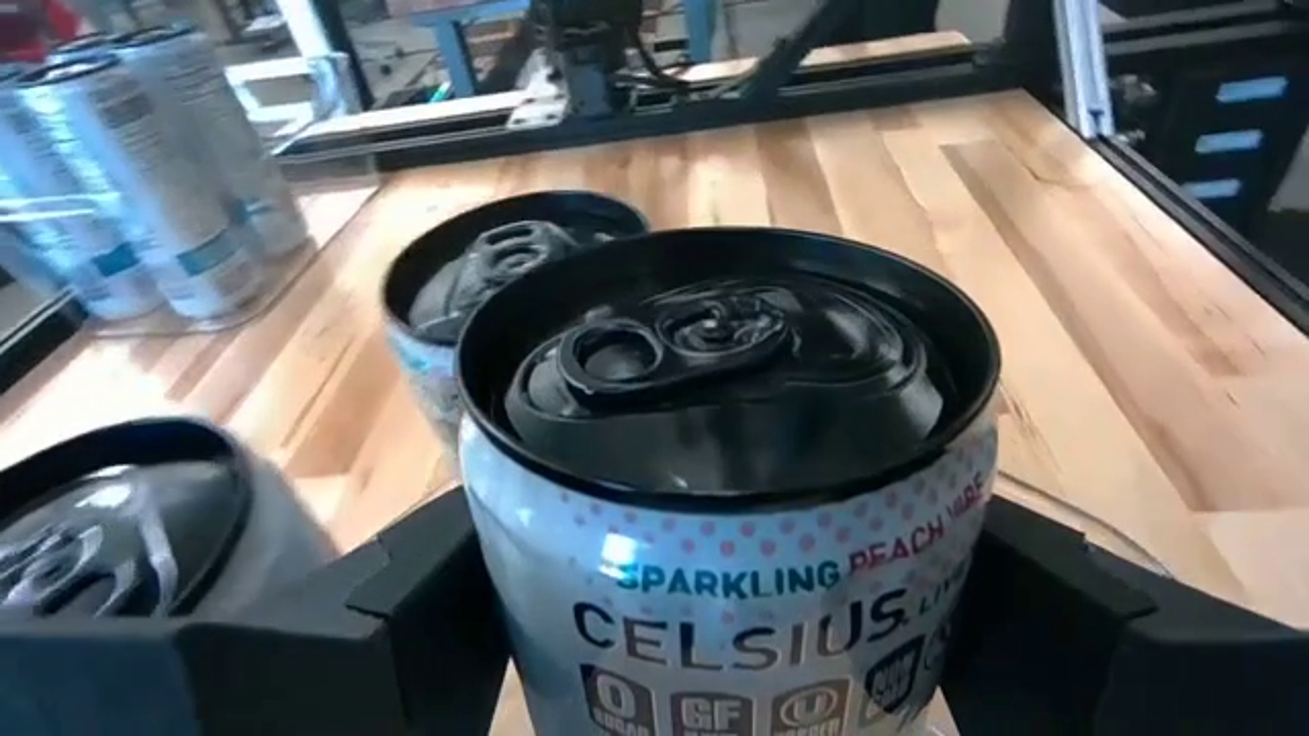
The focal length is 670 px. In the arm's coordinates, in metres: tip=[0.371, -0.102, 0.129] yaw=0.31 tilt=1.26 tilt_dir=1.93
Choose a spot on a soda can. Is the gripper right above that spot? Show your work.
Soda can: at (727, 389)
Where the gripper would land: (720, 489)
Error right in the picture ~ 0.003 m
Error up in the picture ~ -0.018 m, after correcting for the viewing angle (in raw pixels, the point is above the landing spot)
Picture right, in the arm's axes = (cos(yaw), sin(yaw)) = (cos(0.31), sin(0.31)) = (0.952, 0.305)
Picture up, in the arm's axes = (-sin(yaw), cos(yaw)) = (-0.305, 0.952)
Move = error right * picture right + error up * picture up = 0.003 * (0.952, 0.305) + (-0.018) * (-0.305, 0.952) = (0.008, -0.016) m
Goal = tip + move = (0.371, -0.102) + (0.008, -0.016) = (0.379, -0.118) m
Distance to move = sqrt(0.008**2 + (-0.016)**2) = 0.018 m
Lined up (within 0.02 m)? 0.018 < 0.02, so yes
